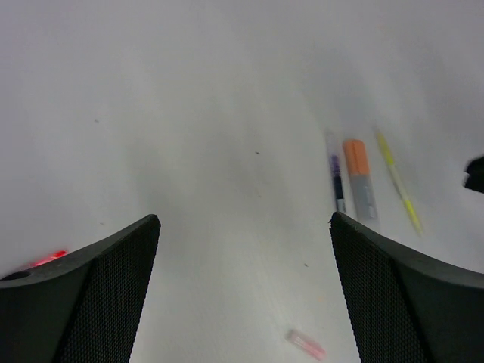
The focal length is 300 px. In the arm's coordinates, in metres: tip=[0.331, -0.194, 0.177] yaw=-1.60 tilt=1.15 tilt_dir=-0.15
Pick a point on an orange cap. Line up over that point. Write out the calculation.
Orange cap: pixel (355, 151)
Where the gripper would land: (201, 240)
Gap right in the picture ~ 0.182 m
Gap up in the picture ~ 0.108 m
Picture right, in the arm's axes = (cos(yaw), sin(yaw)) = (cos(-1.60), sin(-1.60)) = (-0.029, -1.000)
Picture up, in the arm's axes = (-sin(yaw), cos(yaw)) = (1.000, -0.029)
Move = gap right * picture right + gap up * picture up = 0.182 * (-0.029, -1.000) + 0.108 * (1.000, -0.029) = (0.103, -0.185) m
New position = tip + move = (0.331, -0.194) + (0.103, -0.185) = (0.434, -0.379) m
Length of the move = sqrt(0.103**2 + (-0.185)**2) = 0.212 m
Lined up before the move (within 0.02 m)? 0.212 >= 0.02, so no
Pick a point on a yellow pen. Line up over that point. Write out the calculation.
Yellow pen: pixel (382, 143)
Where the gripper would land: (201, 240)
Gap right in the picture ~ 0.233 m
Gap up in the picture ~ 0.130 m
Picture right, in the arm's axes = (cos(yaw), sin(yaw)) = (cos(-1.60), sin(-1.60)) = (-0.029, -1.000)
Picture up, in the arm's axes = (-sin(yaw), cos(yaw)) = (1.000, -0.029)
Move = gap right * picture right + gap up * picture up = 0.233 * (-0.029, -1.000) + 0.130 * (1.000, -0.029) = (0.123, -0.237) m
New position = tip + move = (0.331, -0.194) + (0.123, -0.237) = (0.454, -0.431) m
Length of the move = sqrt(0.123**2 + (-0.237)**2) = 0.267 m
Lined up before the move (within 0.02 m)? 0.267 >= 0.02, so no
